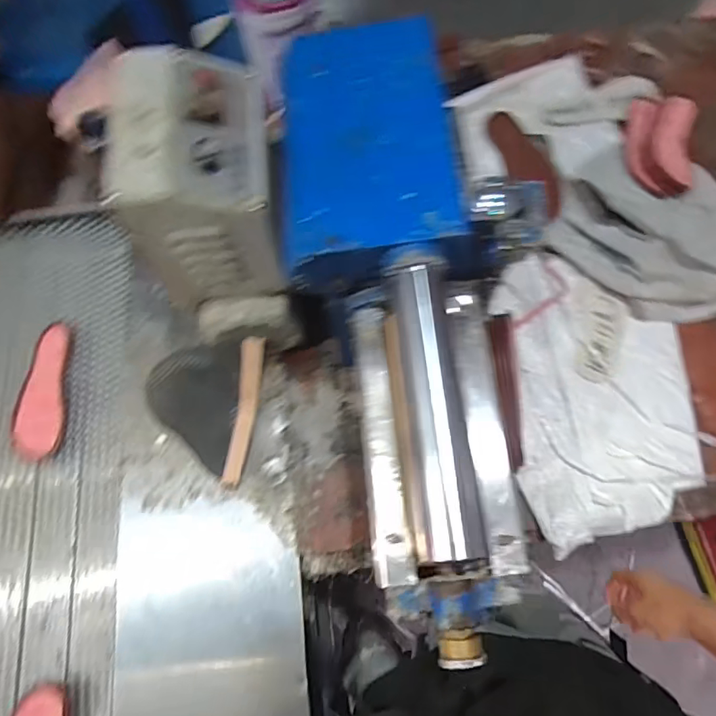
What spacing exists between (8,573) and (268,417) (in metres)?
0.436

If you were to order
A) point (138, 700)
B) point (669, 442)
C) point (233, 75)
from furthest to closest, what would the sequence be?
point (669, 442) → point (138, 700) → point (233, 75)

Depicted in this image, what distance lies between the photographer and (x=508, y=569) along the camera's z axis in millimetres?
439

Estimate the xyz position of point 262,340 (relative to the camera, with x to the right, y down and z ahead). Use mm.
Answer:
(-132, -24, 699)

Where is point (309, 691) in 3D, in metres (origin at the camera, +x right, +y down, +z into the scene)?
(-0.062, 0.426, 0.646)

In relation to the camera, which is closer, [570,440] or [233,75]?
[233,75]

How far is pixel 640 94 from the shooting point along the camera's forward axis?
939 millimetres

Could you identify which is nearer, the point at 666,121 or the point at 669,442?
the point at 669,442

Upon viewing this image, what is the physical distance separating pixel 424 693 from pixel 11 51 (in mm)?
1237

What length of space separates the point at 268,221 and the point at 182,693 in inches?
23.51

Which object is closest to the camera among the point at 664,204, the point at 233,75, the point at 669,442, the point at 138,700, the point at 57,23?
the point at 233,75

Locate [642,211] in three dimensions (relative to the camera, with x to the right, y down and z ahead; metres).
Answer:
(0.480, -0.247, 0.854)

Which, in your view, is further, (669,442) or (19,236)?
(19,236)

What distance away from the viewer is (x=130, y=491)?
72.0 cm

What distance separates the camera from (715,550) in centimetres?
127.7

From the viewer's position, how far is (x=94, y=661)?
69.0cm

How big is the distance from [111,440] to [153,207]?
452 mm

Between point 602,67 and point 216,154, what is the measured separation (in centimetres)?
85.4

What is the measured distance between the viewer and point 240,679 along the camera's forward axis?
2.139 ft

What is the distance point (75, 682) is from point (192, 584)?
0.196 metres

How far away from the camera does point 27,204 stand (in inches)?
36.88

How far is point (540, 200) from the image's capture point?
1.904ft

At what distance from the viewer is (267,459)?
0.742 m
